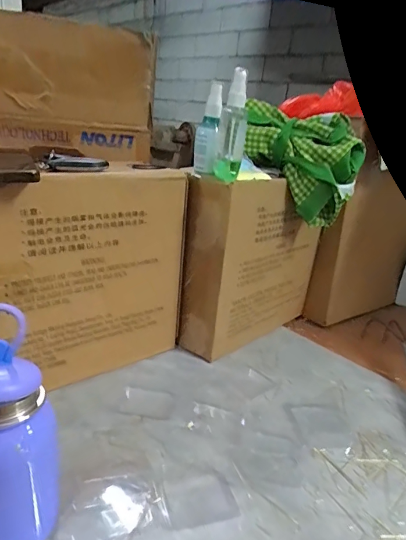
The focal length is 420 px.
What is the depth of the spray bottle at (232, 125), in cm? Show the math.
Edge pixels: (240, 67), (225, 182)
Actual size ~ 15.2 cm
Size in the image = sqrt((240 - 225)**2 + (182 - 67)**2) = 116 px
Depth = focal length * actual size / size in the image = 420 * 15.2 / 116 = 55.0 cm
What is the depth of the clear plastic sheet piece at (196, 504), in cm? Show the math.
Edge pixels: (166, 508), (233, 495)
Actual size ~ 6.5 cm
Size in the image = sqrt((233 - 166)**2 + (508 - 495)**2) = 68 px
Depth = focal length * actual size / size in the image = 420 * 6.5 / 68 = 40.1 cm
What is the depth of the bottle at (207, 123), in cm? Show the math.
Edge pixels: (214, 80), (201, 174)
Actual size ~ 12.6 cm
Size in the image = sqrt((214 - 201)**2 + (174 - 80)**2) = 95 px
Depth = focal length * actual size / size in the image = 420 * 12.6 / 95 = 55.7 cm
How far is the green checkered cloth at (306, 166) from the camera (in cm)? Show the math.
Edge pixels: (318, 114), (318, 226)
Actual size ~ 17.0 cm
Size in the image = 226 - 114 = 112 px
Depth = focal length * actual size / size in the image = 420 * 17.0 / 112 = 63.8 cm
